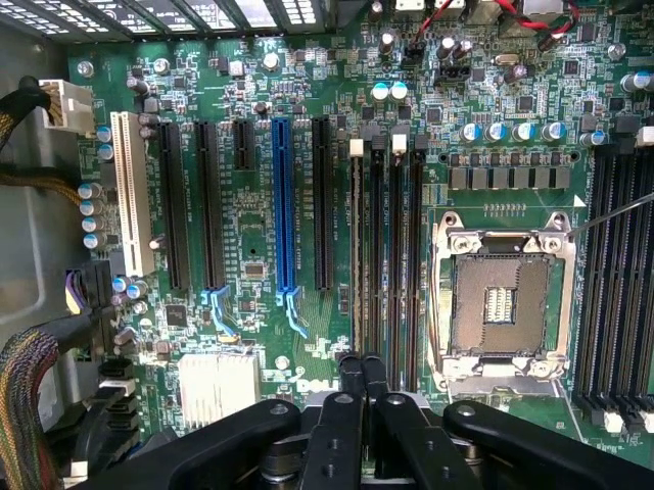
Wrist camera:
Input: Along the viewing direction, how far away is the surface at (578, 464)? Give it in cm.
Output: 7.8
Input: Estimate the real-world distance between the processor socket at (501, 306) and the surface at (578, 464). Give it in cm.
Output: 14.8
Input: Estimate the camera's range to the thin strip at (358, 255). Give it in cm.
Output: 21.8
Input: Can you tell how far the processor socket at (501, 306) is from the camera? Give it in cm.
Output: 21.8
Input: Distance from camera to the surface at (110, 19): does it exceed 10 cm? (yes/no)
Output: Yes
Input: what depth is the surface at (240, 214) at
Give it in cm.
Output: 22.1
